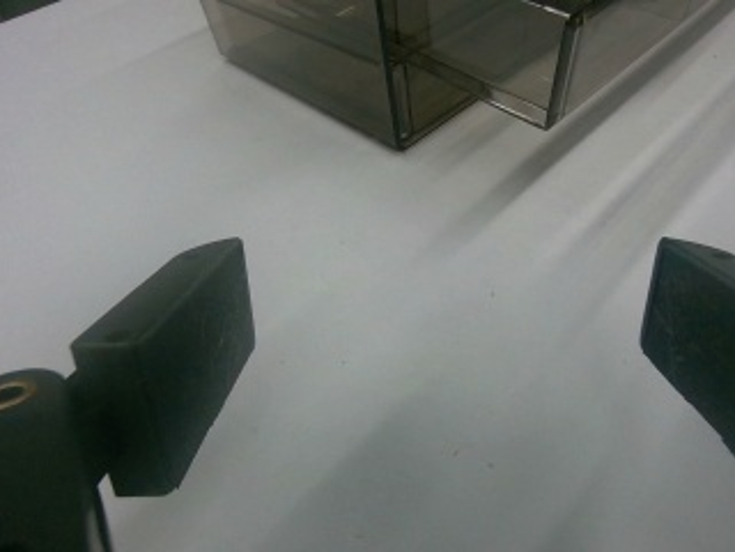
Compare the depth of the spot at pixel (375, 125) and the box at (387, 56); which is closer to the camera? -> the box at (387, 56)
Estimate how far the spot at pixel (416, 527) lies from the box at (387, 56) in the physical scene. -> approx. 5.4 inches
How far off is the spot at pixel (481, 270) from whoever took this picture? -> approx. 5.9 inches
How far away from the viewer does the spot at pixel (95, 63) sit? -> approx. 11.3 inches
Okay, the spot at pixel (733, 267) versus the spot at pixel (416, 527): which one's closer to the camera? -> the spot at pixel (733, 267)
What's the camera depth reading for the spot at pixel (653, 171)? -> approx. 6.5 inches
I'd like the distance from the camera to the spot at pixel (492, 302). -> approx. 5.6 inches
